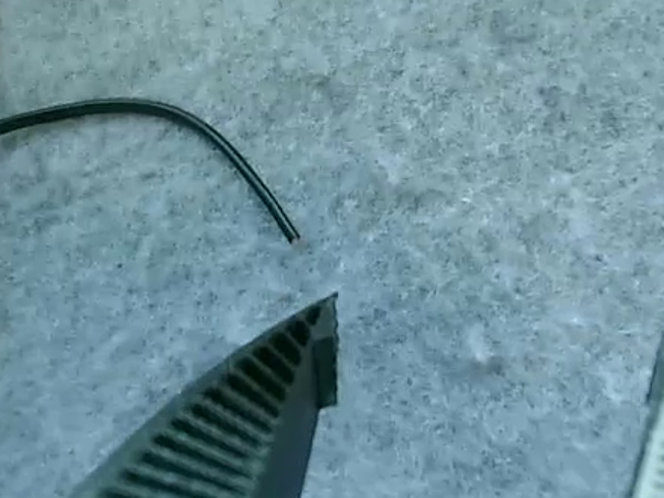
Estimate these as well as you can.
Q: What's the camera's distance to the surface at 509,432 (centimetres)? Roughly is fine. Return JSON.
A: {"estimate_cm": 17}
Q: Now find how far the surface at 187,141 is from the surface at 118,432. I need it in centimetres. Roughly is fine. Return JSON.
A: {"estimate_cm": 8}
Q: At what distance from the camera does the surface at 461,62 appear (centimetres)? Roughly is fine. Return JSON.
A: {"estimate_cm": 18}
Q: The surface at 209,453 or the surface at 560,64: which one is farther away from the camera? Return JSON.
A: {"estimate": "surface at 560,64"}
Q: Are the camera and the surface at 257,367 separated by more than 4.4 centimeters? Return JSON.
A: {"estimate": true}
